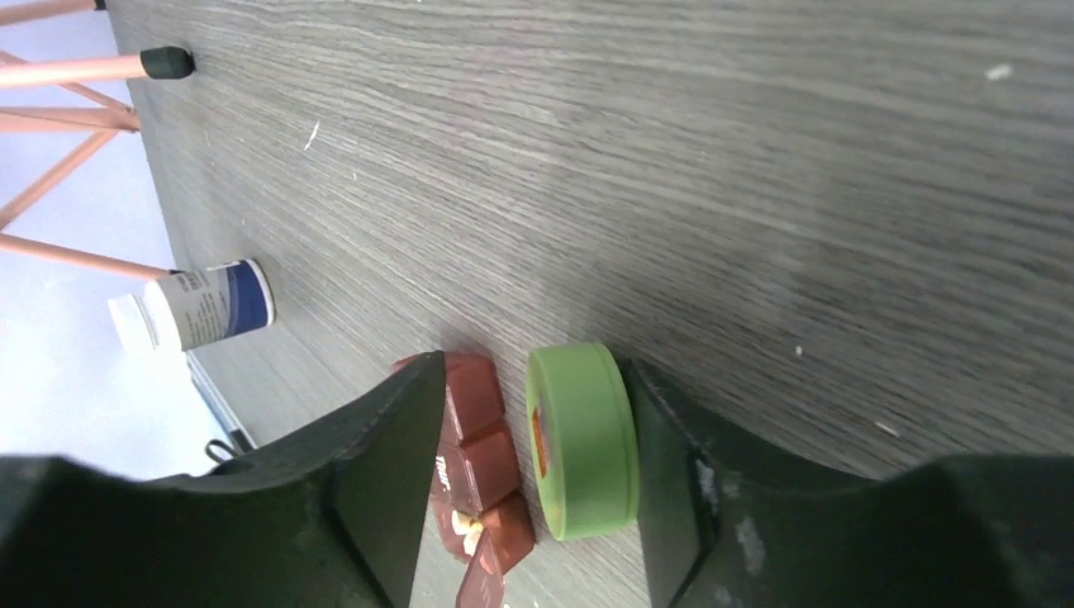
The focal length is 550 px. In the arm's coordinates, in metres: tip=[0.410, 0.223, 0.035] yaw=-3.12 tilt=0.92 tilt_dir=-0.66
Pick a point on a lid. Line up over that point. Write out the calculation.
Lid: pixel (584, 436)
Going straight down, the gripper lands at: (529, 367)
Gap right in the image ≈ 0.029 m
Gap up in the image ≈ -0.004 m
Image right, in the arm's axes = (cos(yaw), sin(yaw)) = (cos(-3.12), sin(-3.12)) = (-1.000, -0.022)
Image up, in the arm's axes = (-sin(yaw), cos(yaw)) = (0.022, -1.000)
Move = gap right × image right + gap up × image up = 0.029 × (-1.000, -0.022) + (-0.004) × (0.022, -1.000) = (-0.029, 0.003) m
Goal = tip + move = (0.410, 0.223) + (-0.029, 0.003) = (0.381, 0.226) m
Length of the move = √((-0.029)² + 0.003²) = 0.029 m
Lined up to begin with (within 0.02 m)? 0.029 ≥ 0.02, so no
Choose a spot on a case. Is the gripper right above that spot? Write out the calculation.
Case: pixel (476, 436)
Going straight down, the gripper lands at: (529, 367)
Gap right in the image ≈ -0.038 m
Gap up in the image ≈ -0.045 m
Image right, in the arm's axes = (cos(yaw), sin(yaw)) = (cos(-3.12), sin(-3.12)) = (-1.000, -0.022)
Image up, in the arm's axes = (-sin(yaw), cos(yaw)) = (0.022, -1.000)
Move = gap right × image right + gap up × image up = -0.038 × (-1.000, -0.022) + (-0.045) × (0.022, -1.000) = (0.037, 0.046) m
Goal = tip + move = (0.410, 0.223) + (0.037, 0.046) = (0.447, 0.269) m
Length of the move = √(0.037² + 0.046²) = 0.059 m
Lined up (within 0.02 m)? 0.059 ≥ 0.02, so no
